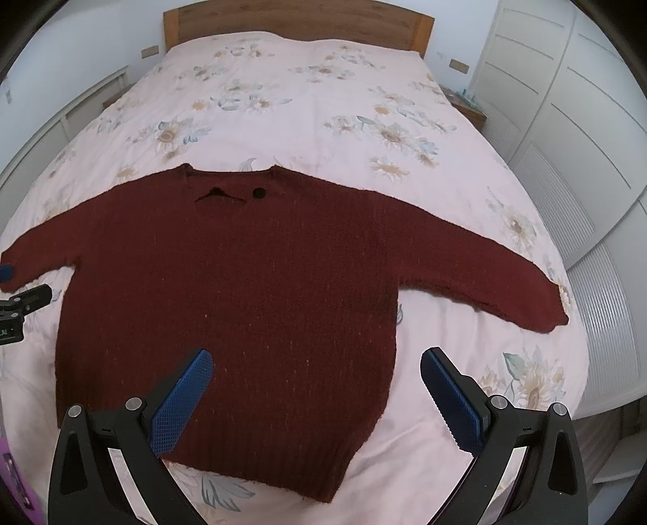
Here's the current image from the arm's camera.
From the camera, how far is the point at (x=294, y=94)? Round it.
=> About 64 centimetres
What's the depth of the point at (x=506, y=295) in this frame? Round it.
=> About 34 centimetres
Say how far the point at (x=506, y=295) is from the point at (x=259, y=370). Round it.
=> About 40 centimetres
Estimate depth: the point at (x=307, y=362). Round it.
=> About 26 centimetres
